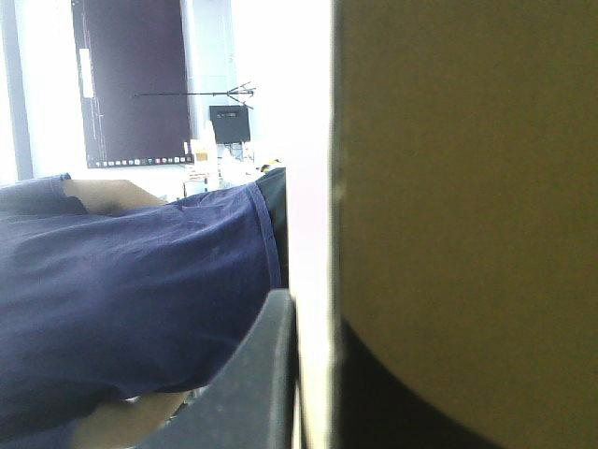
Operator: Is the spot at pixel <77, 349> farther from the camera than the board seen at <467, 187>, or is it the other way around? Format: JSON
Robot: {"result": "spot at pixel <77, 349>"}
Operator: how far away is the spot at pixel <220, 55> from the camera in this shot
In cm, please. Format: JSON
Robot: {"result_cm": 445.8}
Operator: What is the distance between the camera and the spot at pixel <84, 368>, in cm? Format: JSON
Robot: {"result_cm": 69.0}
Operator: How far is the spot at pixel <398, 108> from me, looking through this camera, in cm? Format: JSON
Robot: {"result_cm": 8.0}
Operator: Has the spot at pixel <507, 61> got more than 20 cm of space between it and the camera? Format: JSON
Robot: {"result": false}
